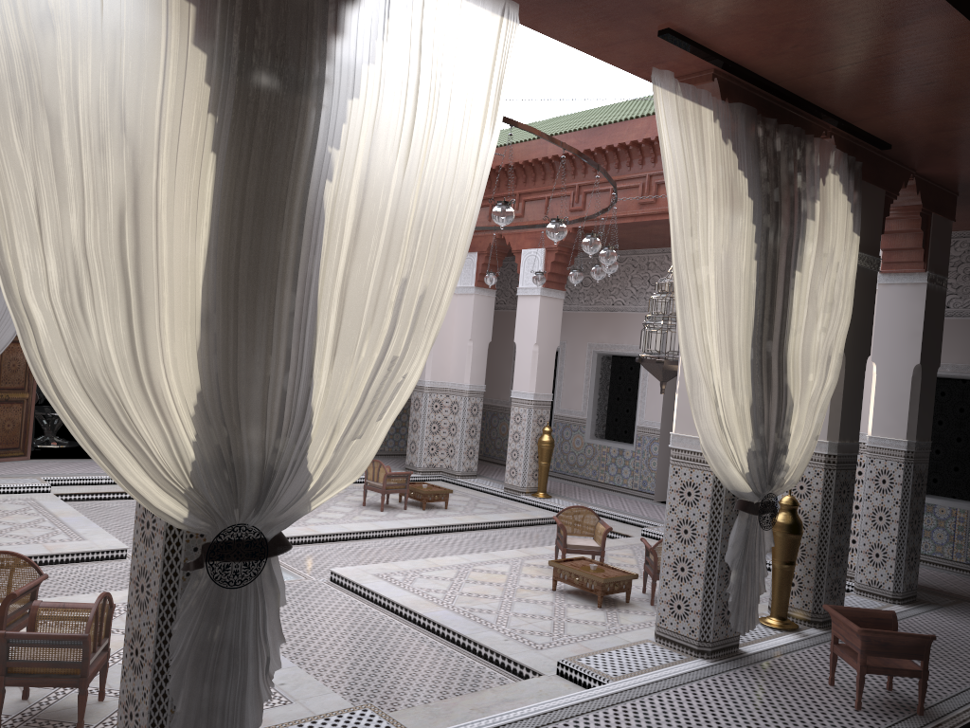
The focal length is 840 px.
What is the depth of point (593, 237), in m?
3.27
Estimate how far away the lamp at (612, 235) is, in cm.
360.4
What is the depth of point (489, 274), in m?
5.03
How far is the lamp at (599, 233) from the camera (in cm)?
423.0
